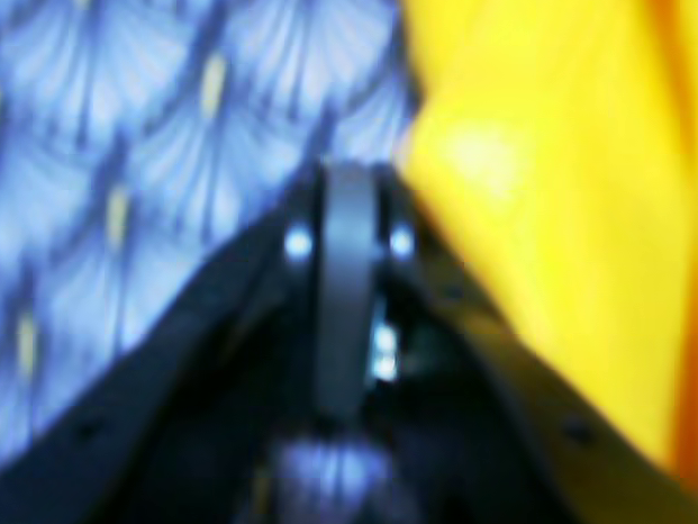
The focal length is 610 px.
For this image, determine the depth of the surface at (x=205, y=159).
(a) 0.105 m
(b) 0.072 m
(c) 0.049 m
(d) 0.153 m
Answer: a
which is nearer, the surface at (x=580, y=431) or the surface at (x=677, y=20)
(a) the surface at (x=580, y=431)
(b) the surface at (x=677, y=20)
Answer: a
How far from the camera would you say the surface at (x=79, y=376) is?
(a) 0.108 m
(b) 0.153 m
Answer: a
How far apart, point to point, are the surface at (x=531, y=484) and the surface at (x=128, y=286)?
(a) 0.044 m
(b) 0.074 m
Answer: b
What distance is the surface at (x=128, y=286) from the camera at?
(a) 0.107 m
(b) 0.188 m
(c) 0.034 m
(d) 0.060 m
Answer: a
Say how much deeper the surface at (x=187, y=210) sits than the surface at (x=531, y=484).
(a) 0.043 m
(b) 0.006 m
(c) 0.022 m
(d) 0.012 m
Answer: a
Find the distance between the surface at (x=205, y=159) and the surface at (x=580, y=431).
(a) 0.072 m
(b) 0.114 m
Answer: a
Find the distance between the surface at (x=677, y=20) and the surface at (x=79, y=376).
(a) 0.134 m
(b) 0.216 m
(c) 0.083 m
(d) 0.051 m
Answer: a
